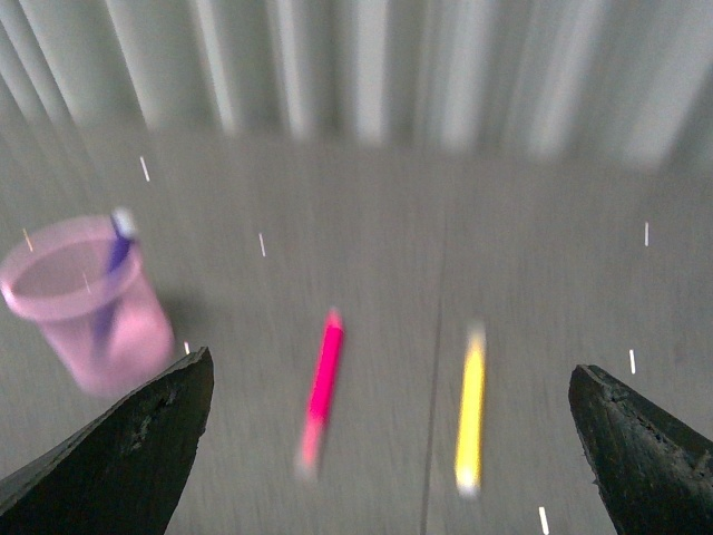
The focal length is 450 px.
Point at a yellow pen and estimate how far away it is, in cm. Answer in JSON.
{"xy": [469, 474], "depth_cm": 27.9}
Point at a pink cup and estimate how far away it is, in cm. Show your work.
Position in the image: (56, 284)
Edges: (49, 344), (142, 261)
Size in pixels = √((142 - 49)² + (344 - 261)²) = 125 px
Real size ≈ 8.1 cm
Depth = focal length × real size / size in pixels = 450 × 8.1 / 125 = 29.2 cm
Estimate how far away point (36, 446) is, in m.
0.294
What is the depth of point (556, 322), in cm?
37.9
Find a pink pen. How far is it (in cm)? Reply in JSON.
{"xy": [325, 373], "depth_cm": 33.3}
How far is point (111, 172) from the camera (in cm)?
56.8
